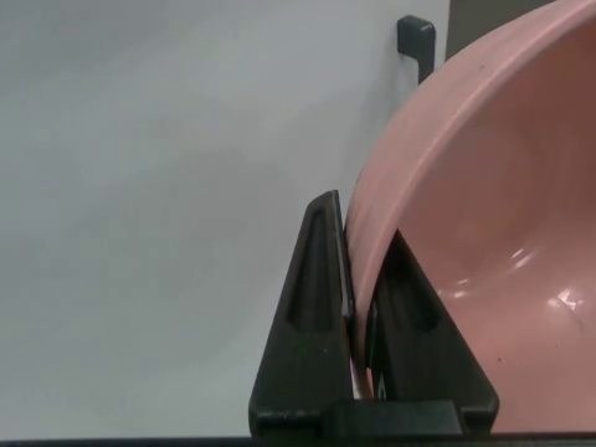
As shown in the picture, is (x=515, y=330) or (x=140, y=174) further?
(x=140, y=174)

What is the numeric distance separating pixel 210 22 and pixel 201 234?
11.4cm

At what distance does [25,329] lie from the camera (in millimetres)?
215

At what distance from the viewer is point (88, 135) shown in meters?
0.179

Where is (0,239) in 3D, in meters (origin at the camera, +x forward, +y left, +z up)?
(0.184, 0.131, -0.007)

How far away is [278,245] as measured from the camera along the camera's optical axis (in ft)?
0.930

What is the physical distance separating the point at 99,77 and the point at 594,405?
0.226 metres

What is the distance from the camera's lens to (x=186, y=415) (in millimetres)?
338

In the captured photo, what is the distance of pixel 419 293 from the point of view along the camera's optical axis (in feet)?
0.268

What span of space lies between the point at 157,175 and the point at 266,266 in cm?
11.0

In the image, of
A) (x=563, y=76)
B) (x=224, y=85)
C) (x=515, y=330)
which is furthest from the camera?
(x=224, y=85)

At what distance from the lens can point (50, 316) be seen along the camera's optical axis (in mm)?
218

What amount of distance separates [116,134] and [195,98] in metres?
0.039

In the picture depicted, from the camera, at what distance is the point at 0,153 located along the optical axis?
0.543 ft

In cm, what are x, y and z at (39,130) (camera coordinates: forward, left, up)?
(16.8, 10.4, 3.7)

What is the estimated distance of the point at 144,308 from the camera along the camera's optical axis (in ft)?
0.818

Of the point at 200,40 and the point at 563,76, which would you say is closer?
the point at 563,76

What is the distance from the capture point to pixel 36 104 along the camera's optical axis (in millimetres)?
162

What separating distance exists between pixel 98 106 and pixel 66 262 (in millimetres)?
82

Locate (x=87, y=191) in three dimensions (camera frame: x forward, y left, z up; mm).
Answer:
(192, 97, 14)

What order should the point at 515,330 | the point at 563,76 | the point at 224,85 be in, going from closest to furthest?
the point at 563,76
the point at 515,330
the point at 224,85

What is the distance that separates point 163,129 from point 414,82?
164 mm
